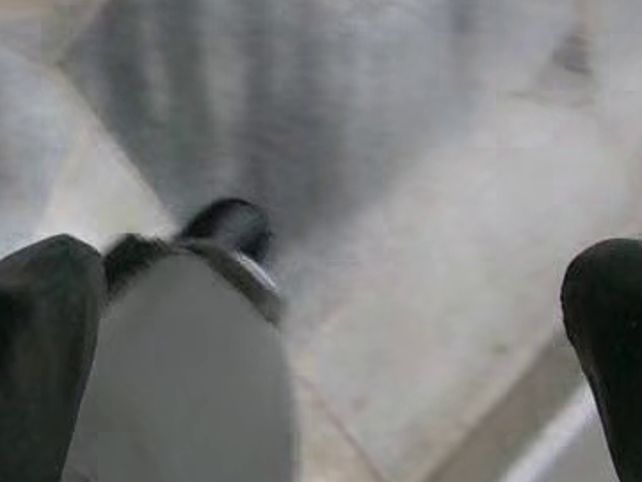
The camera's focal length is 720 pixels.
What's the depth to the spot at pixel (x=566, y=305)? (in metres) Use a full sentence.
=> From the lens, the spot at pixel (x=566, y=305) is about 0.106 m away.
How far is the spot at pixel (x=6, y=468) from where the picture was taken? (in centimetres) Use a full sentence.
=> The camera is separated from the spot at pixel (x=6, y=468) by 6.7 cm.
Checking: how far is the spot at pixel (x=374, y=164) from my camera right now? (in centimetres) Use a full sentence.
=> In this image, the depth of the spot at pixel (x=374, y=164) is roughly 62.6 cm.
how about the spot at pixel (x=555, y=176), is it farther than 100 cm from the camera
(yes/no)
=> no
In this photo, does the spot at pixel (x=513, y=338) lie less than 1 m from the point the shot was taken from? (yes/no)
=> yes
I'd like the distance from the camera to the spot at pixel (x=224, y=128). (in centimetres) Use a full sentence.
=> The spot at pixel (x=224, y=128) lies at roughly 60.3 cm from the camera.
